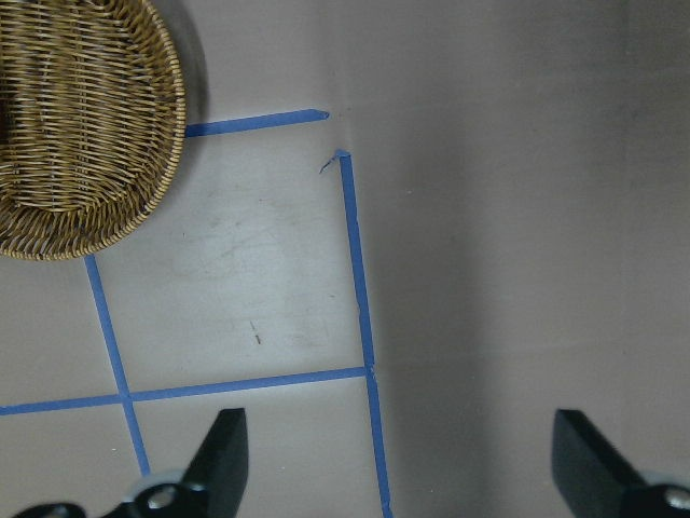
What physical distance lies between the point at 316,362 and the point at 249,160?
7.66 inches

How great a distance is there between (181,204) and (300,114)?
0.420 feet

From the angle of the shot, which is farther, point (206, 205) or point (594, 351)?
point (594, 351)

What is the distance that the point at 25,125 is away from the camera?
0.41m

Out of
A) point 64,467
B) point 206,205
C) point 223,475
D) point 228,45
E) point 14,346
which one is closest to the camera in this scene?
point 223,475

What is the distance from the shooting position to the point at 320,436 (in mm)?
496

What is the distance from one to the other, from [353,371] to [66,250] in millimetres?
267

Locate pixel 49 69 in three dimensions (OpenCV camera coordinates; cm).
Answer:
(-24.2, -15.0, 39.6)

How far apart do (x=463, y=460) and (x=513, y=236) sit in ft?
0.76

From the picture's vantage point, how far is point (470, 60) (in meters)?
0.40

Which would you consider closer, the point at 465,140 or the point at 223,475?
the point at 223,475

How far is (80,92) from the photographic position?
40.1cm

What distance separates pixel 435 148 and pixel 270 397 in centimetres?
27.8

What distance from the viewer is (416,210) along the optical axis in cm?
43.6

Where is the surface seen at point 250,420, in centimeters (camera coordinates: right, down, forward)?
(-10.1, 15.8, 49.1)

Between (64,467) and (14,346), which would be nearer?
(14,346)

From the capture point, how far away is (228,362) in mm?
475

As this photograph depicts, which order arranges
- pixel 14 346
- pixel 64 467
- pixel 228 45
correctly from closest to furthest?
pixel 228 45
pixel 14 346
pixel 64 467

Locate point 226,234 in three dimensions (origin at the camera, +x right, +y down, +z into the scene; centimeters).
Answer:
(-11.2, -2.1, 44.1)

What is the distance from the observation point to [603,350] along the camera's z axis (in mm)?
473

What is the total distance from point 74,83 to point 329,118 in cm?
20.4

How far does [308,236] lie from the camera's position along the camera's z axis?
1.451 feet

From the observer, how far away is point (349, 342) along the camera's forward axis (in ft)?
1.54
